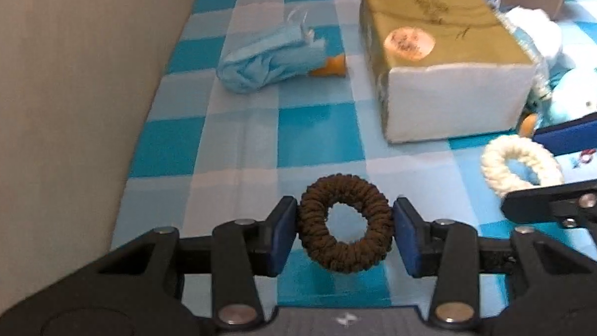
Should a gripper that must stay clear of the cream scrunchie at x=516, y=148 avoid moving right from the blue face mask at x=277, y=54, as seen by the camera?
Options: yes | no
yes
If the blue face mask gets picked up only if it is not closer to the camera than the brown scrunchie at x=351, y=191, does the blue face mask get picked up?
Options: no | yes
yes
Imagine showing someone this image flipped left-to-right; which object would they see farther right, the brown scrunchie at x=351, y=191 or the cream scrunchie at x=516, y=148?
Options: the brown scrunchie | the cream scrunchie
the brown scrunchie
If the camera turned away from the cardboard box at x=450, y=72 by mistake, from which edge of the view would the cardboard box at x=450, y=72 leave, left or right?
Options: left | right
right
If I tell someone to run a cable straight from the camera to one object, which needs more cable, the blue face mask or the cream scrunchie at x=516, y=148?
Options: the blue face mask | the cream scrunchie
the blue face mask
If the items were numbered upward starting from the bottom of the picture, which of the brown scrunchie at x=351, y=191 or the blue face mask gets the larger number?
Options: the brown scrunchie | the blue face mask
the blue face mask
